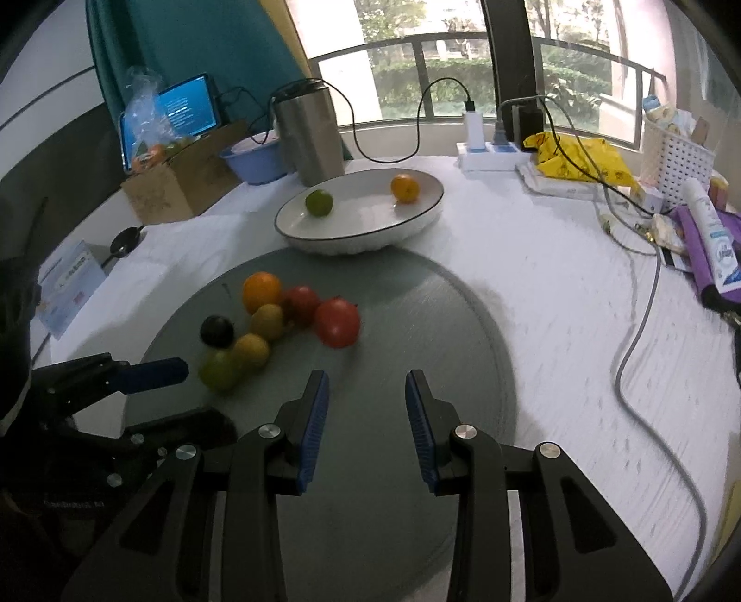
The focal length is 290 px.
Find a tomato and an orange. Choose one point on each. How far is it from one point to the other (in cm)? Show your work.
Tomato: at (335, 318), depth ≈ 17.1 cm
Orange: at (260, 289), depth ≈ 20.7 cm
Gap in the image plane ≈ 6.5 cm
Depth gap = 20.7 - 17.1 = 3.6 cm
Distance = sqrt(gap in the image plane^2 + depth gap^2) = sqrt(6.5^2 + 3.6^2) = 7.4 cm
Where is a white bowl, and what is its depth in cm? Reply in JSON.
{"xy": [366, 218], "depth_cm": 29.7}
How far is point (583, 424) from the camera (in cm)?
11.0
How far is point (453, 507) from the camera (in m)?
0.102
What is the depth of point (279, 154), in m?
0.441
